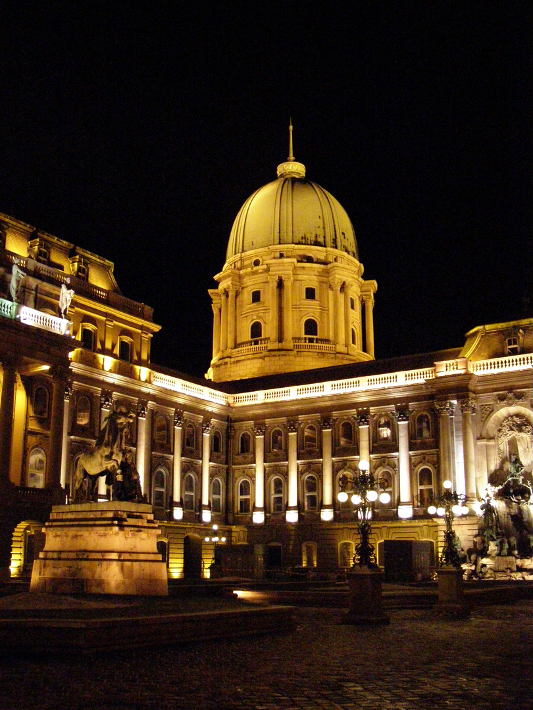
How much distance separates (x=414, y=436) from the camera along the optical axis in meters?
64.4

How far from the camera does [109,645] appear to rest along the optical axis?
16375 millimetres

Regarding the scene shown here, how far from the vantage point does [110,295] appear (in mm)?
62844

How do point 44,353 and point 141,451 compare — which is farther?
point 141,451

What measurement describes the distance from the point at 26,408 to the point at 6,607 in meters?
34.4

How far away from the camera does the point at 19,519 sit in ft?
156

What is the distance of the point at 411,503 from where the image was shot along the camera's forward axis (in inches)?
2485

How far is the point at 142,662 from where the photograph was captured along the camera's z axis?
15.7 m

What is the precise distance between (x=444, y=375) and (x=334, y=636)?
42768mm

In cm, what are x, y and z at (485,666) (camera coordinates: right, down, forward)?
(395, 563, 1581)

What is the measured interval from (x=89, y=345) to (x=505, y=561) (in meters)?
30.9

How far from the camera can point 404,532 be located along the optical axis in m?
62.6

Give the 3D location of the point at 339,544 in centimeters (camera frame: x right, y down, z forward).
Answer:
(542, 1415, 6525)

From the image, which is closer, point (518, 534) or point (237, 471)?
point (518, 534)

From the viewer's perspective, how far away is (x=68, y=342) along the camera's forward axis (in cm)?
5294

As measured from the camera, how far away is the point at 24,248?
190 feet

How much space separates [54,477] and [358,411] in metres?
25.2

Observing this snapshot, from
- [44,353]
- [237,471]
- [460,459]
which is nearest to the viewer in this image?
[44,353]

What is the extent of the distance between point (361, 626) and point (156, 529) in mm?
7785

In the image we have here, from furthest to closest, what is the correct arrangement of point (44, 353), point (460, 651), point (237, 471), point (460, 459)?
point (237, 471)
point (460, 459)
point (44, 353)
point (460, 651)

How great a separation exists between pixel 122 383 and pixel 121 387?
0.29 m

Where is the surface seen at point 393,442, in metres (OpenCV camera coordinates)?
(9.45, 6.51, 65.31)

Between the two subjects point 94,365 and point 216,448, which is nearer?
point 94,365
